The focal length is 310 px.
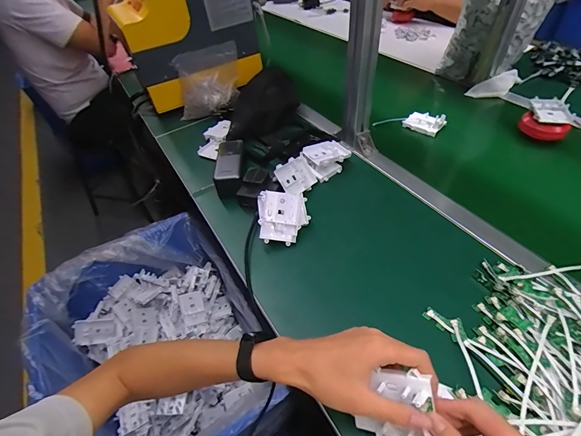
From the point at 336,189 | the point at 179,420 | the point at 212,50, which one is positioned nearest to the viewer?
the point at 336,189

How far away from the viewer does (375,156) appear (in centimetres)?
66.0

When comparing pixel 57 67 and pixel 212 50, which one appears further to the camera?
pixel 57 67

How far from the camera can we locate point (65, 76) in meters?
1.093

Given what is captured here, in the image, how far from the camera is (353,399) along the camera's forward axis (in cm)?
28.2

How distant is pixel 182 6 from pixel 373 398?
2.908 ft

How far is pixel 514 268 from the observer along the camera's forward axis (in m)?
0.441

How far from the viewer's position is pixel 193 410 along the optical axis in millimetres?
690

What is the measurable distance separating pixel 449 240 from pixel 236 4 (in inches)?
28.12

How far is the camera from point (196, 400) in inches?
27.92

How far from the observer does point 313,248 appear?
522 millimetres

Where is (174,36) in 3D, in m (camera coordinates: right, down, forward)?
(-0.312, -0.488, 0.846)

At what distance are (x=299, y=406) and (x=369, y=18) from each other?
0.671m

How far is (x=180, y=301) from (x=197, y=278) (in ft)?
0.259

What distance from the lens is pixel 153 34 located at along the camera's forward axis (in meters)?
0.746

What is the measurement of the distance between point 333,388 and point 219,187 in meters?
0.409

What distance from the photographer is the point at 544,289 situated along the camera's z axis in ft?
1.365

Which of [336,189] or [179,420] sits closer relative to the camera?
[336,189]

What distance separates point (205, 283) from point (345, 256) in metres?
0.456

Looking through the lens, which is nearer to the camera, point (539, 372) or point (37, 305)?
point (539, 372)

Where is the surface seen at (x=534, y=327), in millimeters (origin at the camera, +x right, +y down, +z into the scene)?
(297, 133, 381)

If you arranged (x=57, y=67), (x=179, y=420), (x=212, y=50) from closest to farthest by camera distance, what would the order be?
1. (x=179, y=420)
2. (x=212, y=50)
3. (x=57, y=67)

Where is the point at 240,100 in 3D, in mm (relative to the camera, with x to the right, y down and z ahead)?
(-121, -286, 763)
